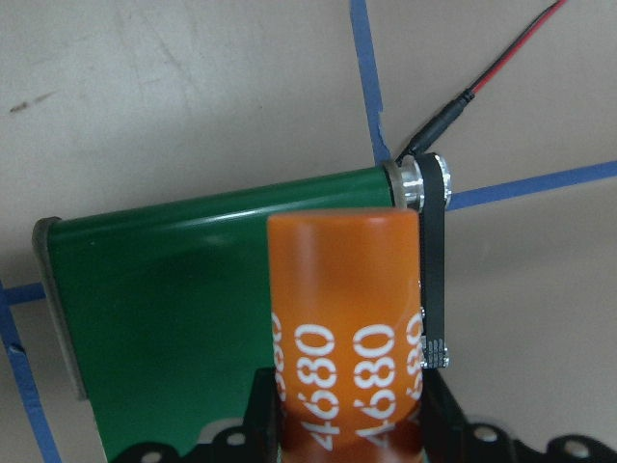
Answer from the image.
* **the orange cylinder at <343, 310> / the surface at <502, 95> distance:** 21.0 cm
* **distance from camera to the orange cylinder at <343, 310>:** 11.9 cm
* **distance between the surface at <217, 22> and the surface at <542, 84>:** 19.4 cm
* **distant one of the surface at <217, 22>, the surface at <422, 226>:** the surface at <217, 22>
